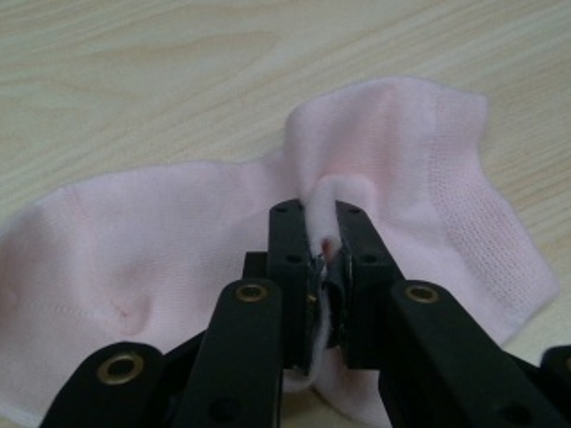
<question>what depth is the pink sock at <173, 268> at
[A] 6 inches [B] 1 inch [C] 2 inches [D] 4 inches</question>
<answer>[D] 4 inches</answer>
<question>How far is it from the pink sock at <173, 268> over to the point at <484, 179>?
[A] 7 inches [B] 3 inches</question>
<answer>[B] 3 inches</answer>
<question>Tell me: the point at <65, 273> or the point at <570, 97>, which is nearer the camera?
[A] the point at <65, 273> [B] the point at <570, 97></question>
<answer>[A] the point at <65, 273></answer>
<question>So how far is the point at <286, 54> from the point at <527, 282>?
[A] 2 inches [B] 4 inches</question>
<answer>[B] 4 inches</answer>
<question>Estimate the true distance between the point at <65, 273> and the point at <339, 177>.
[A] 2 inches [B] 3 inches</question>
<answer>[B] 3 inches</answer>
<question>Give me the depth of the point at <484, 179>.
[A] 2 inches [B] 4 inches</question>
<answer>[B] 4 inches</answer>
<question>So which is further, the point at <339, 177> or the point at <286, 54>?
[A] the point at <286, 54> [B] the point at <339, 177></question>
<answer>[A] the point at <286, 54></answer>
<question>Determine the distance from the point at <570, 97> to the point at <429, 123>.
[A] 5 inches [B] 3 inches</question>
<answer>[B] 3 inches</answer>
